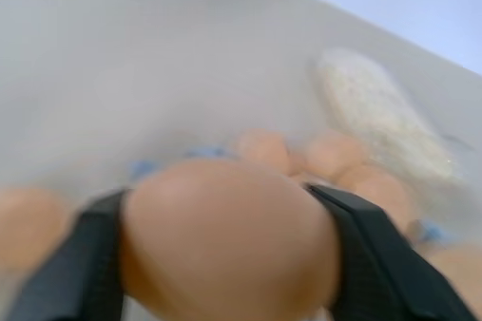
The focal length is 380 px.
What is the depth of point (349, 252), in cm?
7.4
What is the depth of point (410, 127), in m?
0.281
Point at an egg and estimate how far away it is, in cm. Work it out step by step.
Position in the image: (230, 252)
Edges: (122, 250), (338, 250)
Span in pixels = 338 − 122 = 216 px
Real span ≈ 4.5 cm
Distance = focal length × real span / span in pixels = 380 × 4.5 / 216 = 7.9 cm
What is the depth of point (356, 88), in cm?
32.1
